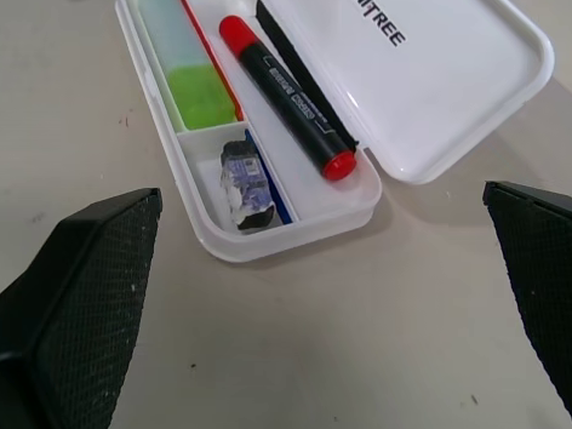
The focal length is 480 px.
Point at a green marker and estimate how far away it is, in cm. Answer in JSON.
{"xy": [202, 101], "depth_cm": 23.4}
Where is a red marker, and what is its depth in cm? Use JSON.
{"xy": [308, 125], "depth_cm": 23.4}
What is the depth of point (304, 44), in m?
0.273
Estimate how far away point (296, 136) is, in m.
0.240
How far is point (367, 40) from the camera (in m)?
0.247
